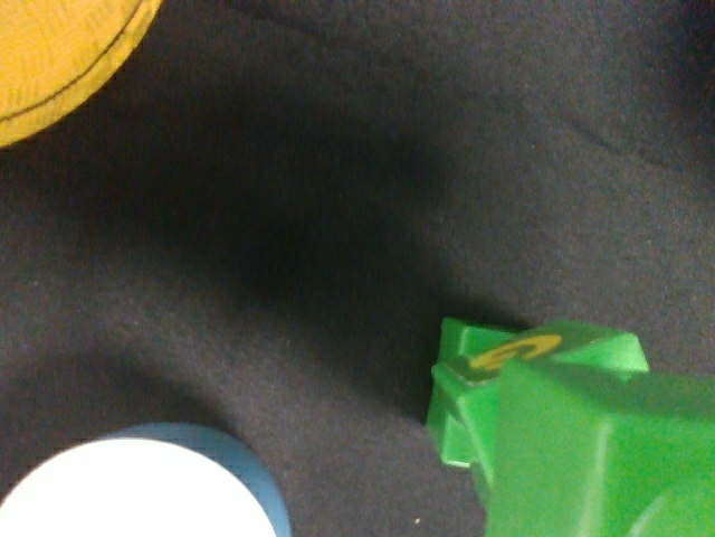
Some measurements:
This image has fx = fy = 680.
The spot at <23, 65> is 6.8 cm above the work surface.
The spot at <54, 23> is 6.9 cm above the work surface.
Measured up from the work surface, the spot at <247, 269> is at 0.0 cm.
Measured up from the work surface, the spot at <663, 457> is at 11.4 cm.
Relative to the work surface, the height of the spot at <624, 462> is 11.3 cm.
